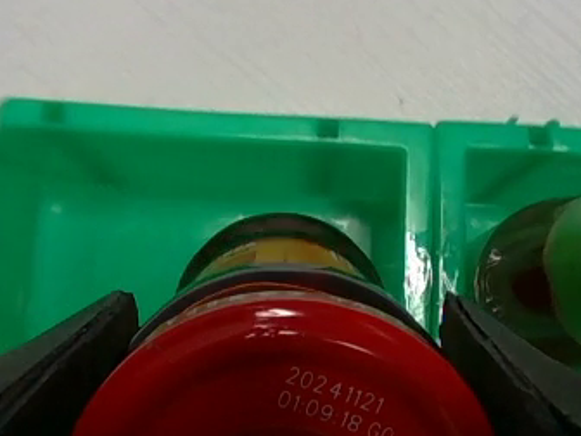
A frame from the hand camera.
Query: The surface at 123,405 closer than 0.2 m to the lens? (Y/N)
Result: Y
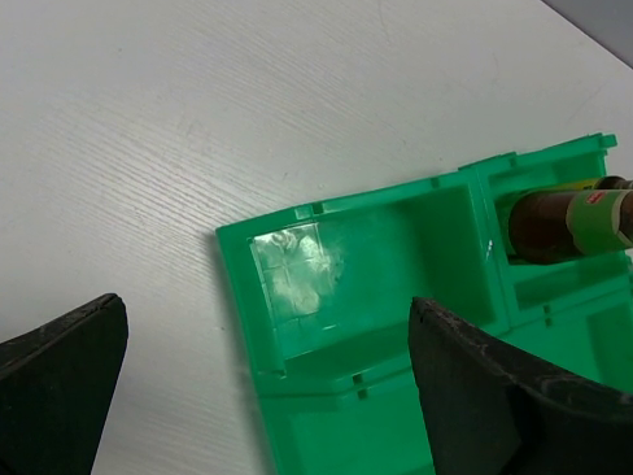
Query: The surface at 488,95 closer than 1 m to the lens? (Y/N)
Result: Y
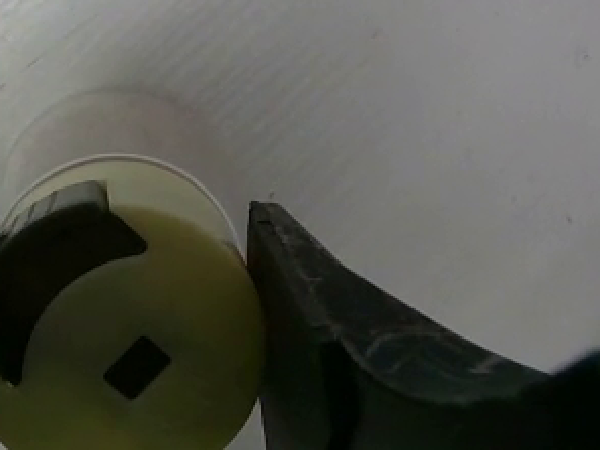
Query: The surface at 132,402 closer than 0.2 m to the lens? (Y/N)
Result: Y
